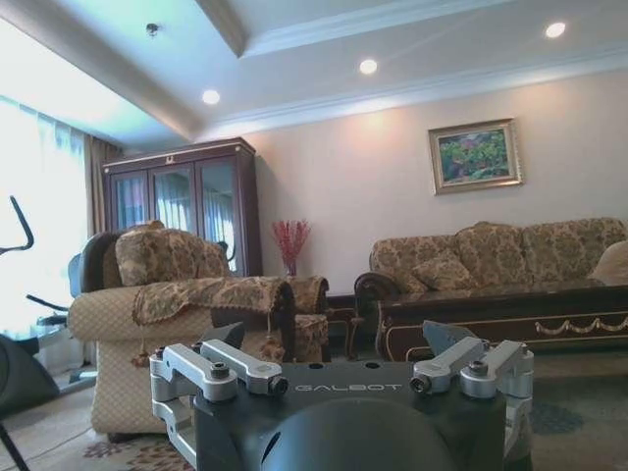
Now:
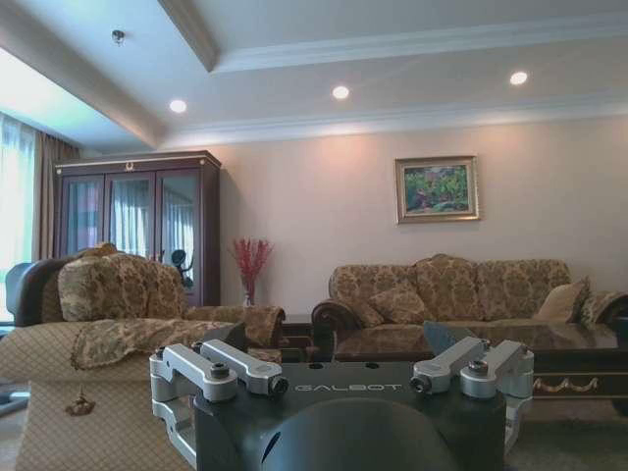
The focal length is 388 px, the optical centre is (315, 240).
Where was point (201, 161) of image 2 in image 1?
[236, 148]
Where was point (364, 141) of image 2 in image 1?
[396, 115]
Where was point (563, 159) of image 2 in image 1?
[611, 112]
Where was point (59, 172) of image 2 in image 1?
[106, 171]
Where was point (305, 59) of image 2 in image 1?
[331, 33]
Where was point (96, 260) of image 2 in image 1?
[148, 230]
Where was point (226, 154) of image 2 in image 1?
[259, 141]
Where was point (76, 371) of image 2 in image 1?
[138, 327]
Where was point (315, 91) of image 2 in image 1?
[343, 68]
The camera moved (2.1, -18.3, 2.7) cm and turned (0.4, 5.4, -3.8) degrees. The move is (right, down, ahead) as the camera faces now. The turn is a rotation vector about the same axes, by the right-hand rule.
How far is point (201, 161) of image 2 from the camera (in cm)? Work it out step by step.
Match in image 1: (236, 148)
Lens distortion: small
With the camera's turn undone = (236, 148) rotated by (-0.4, -5.4, 3.8) degrees = (204, 142)
Disparity in y = 142 − 161 = -19 px
Pixels from centre = 142 − 240 = -98 px
Depth = (focal length × move down − pixels from centre × move ahead) / disparity = (388 × (-18.3) − (-98) × 2.7) / (-19) = (-7100.4 − (-264.6)) / (-19) = -6835.8 / (-19) = 359.8 cm
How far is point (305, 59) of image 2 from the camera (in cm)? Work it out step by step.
Match in image 1: (331, 33)
Lens distortion: small
With the camera's turn undone = (331, 33) rotated by (-0.4, -5.4, 3.8) degrees = (308, 37)
Disparity in y = 37 − 59 = -22 px
Pixels from centre = 37 − 240 = -203 px
Depth = (focal length × move down − pixels from centre × move ahead) / disparity = (388 × (-18.3) − (-203) × 2.7) / (-22) = (-7100.4 − (-548.1)) / (-22) = -6552.3 / (-22) = 297.8 cm
